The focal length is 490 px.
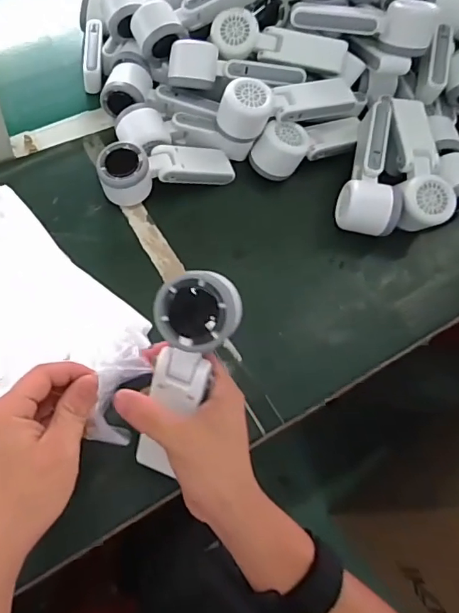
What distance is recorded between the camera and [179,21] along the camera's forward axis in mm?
568

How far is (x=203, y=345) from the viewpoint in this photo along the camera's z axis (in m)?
0.364

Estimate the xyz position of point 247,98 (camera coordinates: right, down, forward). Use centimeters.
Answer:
(1.8, -23.8, 53.9)

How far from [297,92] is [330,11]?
0.361 feet

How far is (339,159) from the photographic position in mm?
649

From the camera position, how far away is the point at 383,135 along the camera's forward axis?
1.978ft

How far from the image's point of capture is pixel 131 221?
0.553 meters

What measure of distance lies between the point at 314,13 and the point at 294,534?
555 mm

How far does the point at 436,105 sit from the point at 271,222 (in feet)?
0.897

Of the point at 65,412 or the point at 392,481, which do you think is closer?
the point at 65,412

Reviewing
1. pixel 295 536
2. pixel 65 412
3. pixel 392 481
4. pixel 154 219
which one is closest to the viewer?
pixel 65 412

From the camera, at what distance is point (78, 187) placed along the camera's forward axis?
0.552 m

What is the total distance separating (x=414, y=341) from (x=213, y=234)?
0.244m

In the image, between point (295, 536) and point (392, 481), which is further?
point (392, 481)

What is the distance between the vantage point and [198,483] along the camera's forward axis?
0.365 m

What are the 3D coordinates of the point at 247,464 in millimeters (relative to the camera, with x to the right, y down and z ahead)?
(8, 110, 383)

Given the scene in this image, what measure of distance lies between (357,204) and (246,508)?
349 millimetres

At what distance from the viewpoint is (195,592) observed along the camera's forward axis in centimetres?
56.3

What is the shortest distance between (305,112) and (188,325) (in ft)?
1.133

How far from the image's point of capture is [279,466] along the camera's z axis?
46.17 inches

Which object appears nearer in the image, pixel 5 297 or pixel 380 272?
pixel 5 297

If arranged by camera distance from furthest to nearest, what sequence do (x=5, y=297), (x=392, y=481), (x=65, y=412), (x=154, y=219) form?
(x=392, y=481) → (x=154, y=219) → (x=5, y=297) → (x=65, y=412)

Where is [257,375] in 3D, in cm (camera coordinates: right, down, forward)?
(2.2, 6.3, 52.0)
